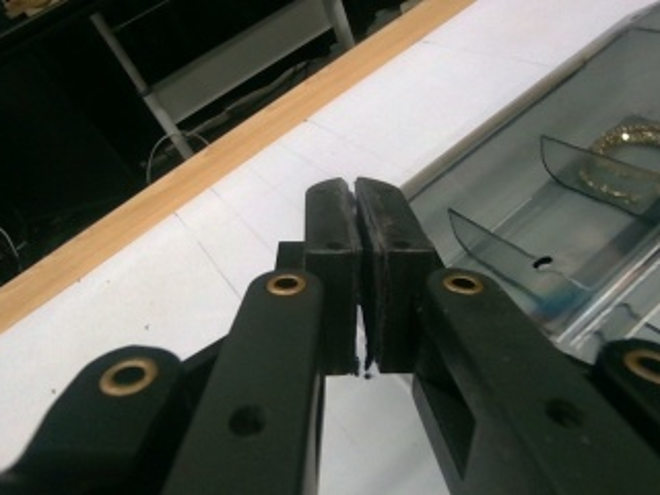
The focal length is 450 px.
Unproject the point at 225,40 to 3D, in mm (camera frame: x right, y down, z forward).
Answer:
(-357, -711, 1530)

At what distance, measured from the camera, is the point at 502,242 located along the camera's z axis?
0.201 meters

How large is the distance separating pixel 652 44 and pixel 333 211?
0.625ft

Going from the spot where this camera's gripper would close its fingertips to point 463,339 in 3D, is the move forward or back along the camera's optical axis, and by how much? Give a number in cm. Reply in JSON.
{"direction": "back", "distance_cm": 4.3}

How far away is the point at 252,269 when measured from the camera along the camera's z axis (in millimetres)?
252

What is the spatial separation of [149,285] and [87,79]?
4.342ft

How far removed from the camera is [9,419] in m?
0.237

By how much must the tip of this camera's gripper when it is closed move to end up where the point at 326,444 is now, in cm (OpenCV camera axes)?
(-0.5, 8.0, 6.3)

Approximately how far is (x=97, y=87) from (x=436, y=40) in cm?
130.6

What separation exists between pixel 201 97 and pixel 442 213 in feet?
5.076

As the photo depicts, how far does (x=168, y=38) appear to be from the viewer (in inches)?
55.94

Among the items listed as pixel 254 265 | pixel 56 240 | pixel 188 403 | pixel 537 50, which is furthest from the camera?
pixel 56 240

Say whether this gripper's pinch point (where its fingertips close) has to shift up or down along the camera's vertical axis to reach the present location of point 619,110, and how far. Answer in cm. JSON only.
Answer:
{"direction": "up", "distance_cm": 6.6}

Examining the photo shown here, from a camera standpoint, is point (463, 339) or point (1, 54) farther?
point (1, 54)

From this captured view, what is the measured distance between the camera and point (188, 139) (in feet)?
5.142

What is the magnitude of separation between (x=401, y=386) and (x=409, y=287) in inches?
4.04

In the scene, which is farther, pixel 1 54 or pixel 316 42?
pixel 316 42

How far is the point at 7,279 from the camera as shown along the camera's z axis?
56.10 inches

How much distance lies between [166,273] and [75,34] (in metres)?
1.315

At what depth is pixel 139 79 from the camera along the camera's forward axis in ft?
4.592

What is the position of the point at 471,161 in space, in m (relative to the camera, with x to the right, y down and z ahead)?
(0.060, -0.036, 0.191)

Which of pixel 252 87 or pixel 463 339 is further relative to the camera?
pixel 252 87

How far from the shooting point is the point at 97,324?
26.6 centimetres

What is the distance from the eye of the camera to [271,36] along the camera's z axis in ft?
5.286

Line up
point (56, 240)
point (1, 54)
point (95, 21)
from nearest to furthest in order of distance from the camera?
point (1, 54)
point (95, 21)
point (56, 240)

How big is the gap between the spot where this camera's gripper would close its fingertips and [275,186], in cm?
19.9

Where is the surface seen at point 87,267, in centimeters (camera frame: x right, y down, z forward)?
(-19.0, 1.5, 34.8)
